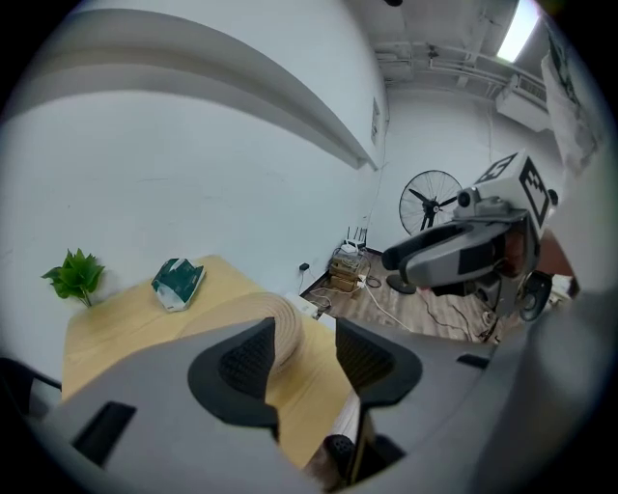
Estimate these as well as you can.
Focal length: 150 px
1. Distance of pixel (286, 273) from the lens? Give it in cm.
Looks like 104.1 centimeters.
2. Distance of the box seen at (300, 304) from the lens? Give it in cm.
Looks like 100.4 centimeters.
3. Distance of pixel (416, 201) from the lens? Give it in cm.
Looks like 132.4 centimeters.
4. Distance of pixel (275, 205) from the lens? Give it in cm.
Looks like 76.3 centimeters.
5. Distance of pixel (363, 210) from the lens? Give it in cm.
Looks like 224.1 centimeters.
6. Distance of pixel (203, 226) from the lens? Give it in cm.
Looks like 47.2 centimeters.
